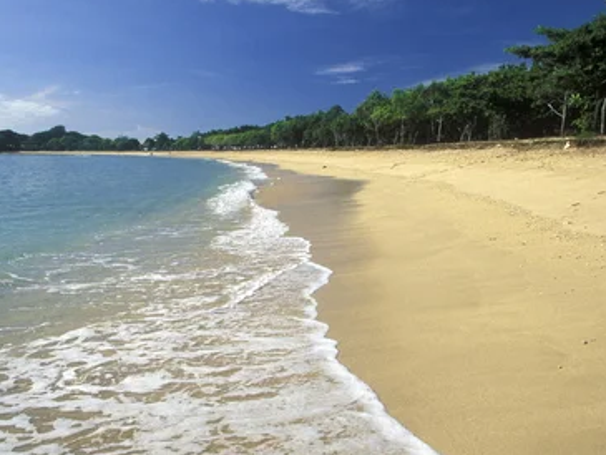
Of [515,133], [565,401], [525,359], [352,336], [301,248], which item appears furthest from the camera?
[515,133]

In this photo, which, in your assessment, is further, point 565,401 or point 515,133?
point 515,133

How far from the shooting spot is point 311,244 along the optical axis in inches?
397

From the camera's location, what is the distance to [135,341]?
16.8 ft

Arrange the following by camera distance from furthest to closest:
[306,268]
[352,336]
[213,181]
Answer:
[213,181] > [306,268] > [352,336]

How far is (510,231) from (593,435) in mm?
6274

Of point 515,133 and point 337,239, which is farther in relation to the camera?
point 515,133

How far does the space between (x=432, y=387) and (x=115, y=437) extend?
2564 millimetres

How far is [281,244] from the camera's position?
33.5 feet

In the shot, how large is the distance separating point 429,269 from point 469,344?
272 centimetres

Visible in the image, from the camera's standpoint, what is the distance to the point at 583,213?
9.51m

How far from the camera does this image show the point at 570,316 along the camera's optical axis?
4718mm

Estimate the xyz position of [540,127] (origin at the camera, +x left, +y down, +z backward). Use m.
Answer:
(-26.53, -11.40, -49.20)

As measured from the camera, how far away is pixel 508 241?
26.2ft

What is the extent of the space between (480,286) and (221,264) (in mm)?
4765

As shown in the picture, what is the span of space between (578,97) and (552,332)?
114 feet

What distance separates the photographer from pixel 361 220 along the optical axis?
12571 millimetres

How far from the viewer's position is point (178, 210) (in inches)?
700

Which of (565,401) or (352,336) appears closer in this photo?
(565,401)

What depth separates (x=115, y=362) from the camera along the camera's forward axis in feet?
15.2

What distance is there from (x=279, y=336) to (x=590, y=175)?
13.0 m

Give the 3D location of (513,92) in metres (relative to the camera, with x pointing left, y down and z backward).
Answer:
(-21.84, -14.19, -45.25)

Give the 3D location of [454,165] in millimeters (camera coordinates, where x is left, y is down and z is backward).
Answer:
(-8915, -3762, -25969)
